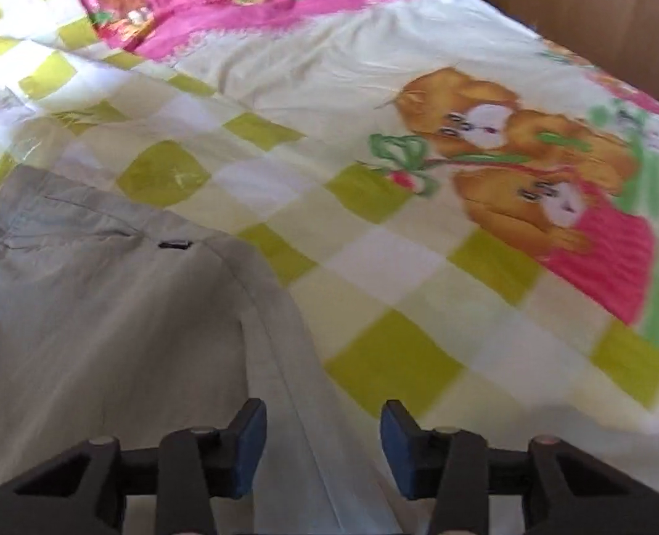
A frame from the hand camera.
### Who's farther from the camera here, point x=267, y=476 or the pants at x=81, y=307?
pants at x=81, y=307

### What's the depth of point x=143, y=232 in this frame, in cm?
24.4

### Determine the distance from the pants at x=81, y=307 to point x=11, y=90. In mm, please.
329

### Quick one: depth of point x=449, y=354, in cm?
23.4

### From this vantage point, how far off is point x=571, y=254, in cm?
29.9

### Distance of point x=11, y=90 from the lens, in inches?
14.4

